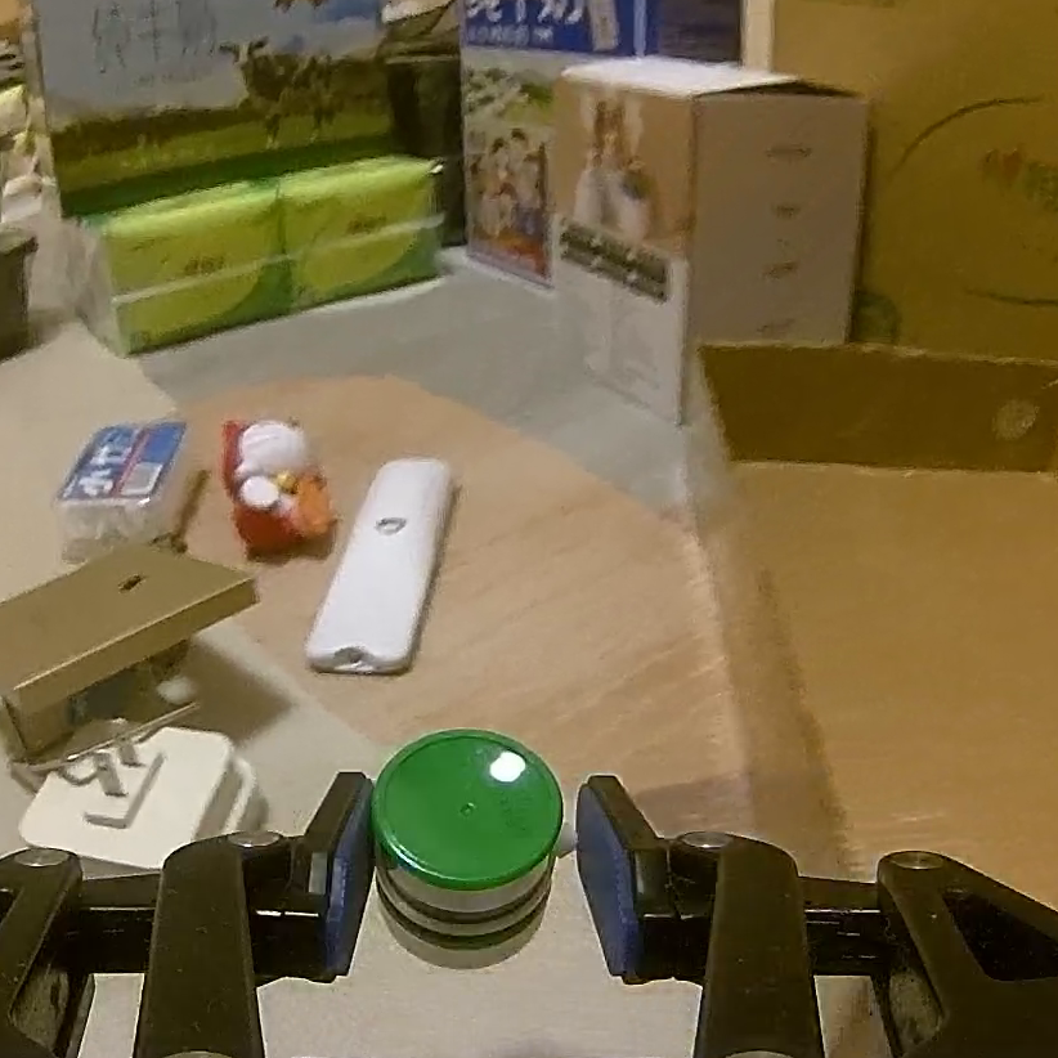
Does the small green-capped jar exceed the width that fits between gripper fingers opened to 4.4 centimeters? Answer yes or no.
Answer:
no
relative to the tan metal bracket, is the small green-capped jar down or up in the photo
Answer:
down
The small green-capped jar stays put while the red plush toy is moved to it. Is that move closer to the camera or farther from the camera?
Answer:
closer
